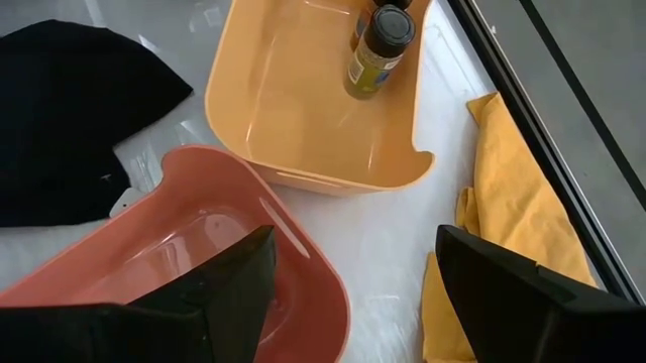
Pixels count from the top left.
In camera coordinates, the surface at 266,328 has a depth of 31.5 centimetres.
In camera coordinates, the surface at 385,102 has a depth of 39.1 centimetres.
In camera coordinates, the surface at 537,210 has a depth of 36.9 centimetres.
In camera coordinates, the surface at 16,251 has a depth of 29.6 centimetres.
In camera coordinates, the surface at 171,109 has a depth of 35.2 centimetres.
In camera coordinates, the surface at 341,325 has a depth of 22.5 centimetres.
